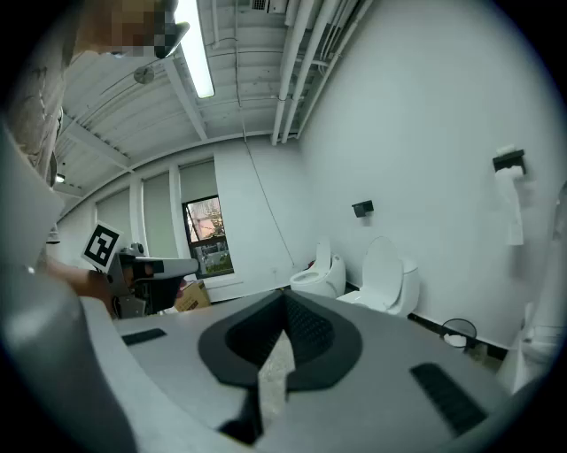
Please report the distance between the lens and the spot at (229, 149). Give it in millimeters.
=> It's 2020 mm away.
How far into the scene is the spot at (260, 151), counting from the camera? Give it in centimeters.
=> The camera is 209 cm from the spot at (260, 151).
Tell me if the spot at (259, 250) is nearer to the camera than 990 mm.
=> No
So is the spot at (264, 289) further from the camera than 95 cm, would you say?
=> Yes
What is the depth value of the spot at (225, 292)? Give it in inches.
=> Estimated at 76 in.
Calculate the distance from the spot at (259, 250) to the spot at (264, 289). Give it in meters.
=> Close to 0.65 m.
